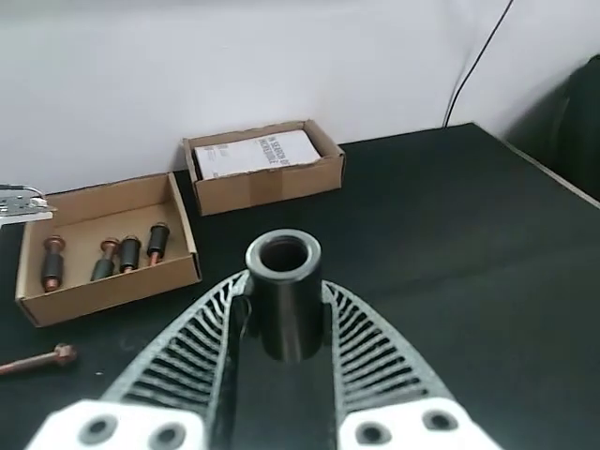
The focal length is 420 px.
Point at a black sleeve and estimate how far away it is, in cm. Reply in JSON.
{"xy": [285, 301], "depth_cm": 11.4}
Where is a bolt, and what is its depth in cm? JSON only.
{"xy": [37, 361], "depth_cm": 35.6}
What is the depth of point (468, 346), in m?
0.366
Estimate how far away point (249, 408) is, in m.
0.332
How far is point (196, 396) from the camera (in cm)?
8.7
